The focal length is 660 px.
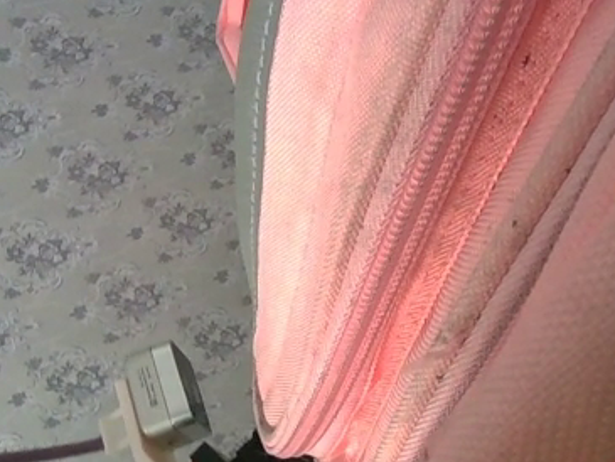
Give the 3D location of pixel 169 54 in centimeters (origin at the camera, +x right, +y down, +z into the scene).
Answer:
(-12.5, -16.1, 64.8)

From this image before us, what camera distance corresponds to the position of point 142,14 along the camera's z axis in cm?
64.6

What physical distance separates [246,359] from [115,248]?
15.5 cm

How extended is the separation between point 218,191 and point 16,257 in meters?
0.18

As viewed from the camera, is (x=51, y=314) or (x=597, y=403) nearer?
(x=597, y=403)

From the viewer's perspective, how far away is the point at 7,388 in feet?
1.87

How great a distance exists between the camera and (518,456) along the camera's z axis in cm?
6.0

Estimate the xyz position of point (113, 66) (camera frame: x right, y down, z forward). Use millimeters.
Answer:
(-170, -145, 632)

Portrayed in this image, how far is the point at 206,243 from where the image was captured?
2.085 ft

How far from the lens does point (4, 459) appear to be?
0.56 metres

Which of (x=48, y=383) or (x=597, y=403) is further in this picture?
(x=48, y=383)

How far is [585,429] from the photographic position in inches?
2.25

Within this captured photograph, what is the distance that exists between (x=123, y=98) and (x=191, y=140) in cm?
6.7

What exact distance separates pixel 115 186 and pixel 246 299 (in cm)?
15.4

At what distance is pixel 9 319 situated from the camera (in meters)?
0.58

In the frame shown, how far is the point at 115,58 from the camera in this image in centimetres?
63.3

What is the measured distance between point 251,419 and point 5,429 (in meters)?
0.20

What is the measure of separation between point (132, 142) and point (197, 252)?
11.3 centimetres

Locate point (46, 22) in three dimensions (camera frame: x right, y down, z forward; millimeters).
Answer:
(-222, -178, 620)

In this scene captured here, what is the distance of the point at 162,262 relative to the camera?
0.62 m
